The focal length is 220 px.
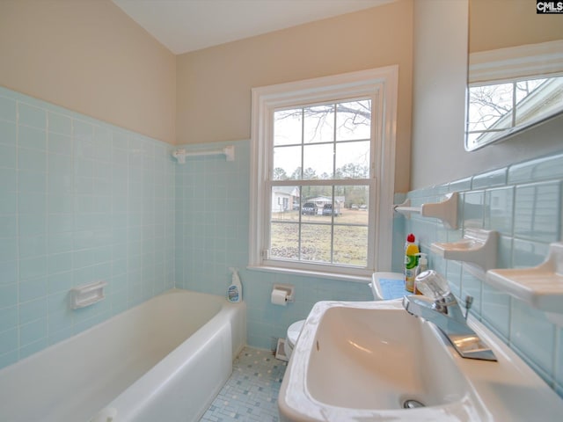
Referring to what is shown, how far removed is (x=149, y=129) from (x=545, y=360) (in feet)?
7.30

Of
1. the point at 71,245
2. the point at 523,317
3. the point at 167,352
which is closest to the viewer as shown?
the point at 523,317

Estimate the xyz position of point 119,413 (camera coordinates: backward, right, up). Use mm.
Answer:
(-804, -592, -740)

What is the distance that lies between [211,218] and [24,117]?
45.5 inches

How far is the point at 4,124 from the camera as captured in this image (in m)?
1.01

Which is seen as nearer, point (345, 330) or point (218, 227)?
point (345, 330)

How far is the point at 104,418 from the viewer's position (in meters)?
0.77

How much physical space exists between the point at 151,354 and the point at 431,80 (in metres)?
2.49

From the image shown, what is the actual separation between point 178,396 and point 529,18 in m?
1.75

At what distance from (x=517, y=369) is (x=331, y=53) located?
1804 millimetres

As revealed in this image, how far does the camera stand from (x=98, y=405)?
123 centimetres

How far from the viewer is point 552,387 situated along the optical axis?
0.38 m

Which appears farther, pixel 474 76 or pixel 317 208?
pixel 317 208

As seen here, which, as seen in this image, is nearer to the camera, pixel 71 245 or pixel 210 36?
pixel 71 245

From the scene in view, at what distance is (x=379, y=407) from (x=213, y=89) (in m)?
2.15

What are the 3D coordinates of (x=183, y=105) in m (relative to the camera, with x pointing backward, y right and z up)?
(-1.95, -0.87, 0.94)

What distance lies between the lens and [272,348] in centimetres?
170

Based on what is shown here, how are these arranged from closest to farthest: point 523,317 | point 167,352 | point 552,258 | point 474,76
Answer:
point 552,258 → point 523,317 → point 474,76 → point 167,352

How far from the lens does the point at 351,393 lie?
1.92 ft

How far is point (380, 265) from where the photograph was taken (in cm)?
149

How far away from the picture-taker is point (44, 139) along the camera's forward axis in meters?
1.14

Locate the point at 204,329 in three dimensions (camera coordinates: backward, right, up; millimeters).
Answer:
(-1371, -479, -736)

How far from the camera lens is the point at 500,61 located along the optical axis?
23.3 inches
